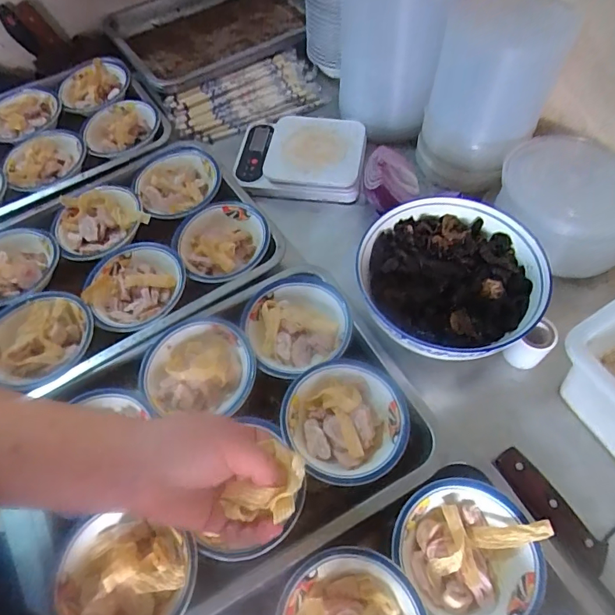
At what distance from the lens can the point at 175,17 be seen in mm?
918

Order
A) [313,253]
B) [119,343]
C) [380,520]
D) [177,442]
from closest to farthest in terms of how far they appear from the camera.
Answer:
1. [177,442]
2. [380,520]
3. [119,343]
4. [313,253]

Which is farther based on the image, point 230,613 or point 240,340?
point 240,340

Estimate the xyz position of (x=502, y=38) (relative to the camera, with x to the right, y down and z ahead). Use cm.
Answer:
(21.4, -29.4, 50.4)

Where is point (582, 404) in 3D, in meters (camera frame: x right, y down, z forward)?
(0.286, 0.101, 0.479)

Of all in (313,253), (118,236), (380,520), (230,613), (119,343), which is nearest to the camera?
(230,613)

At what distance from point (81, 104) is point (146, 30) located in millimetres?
257

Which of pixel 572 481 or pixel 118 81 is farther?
pixel 118 81

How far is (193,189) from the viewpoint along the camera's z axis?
2.172 feet

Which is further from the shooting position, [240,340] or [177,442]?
[240,340]

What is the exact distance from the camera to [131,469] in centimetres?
33.0

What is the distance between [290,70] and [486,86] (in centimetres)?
37.5

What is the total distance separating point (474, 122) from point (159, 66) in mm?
589

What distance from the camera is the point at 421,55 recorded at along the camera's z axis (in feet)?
2.245

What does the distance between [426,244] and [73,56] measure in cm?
75.3

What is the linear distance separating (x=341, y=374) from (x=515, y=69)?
404 mm

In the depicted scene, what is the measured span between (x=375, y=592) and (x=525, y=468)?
19.0 centimetres

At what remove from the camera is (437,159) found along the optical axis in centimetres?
66.9

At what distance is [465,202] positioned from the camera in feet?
1.816

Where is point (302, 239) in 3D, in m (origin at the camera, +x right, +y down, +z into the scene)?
(-0.008, -0.107, 0.718)

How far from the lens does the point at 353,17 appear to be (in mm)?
686

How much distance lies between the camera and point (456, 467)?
44.8 centimetres

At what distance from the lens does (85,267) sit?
1.993ft
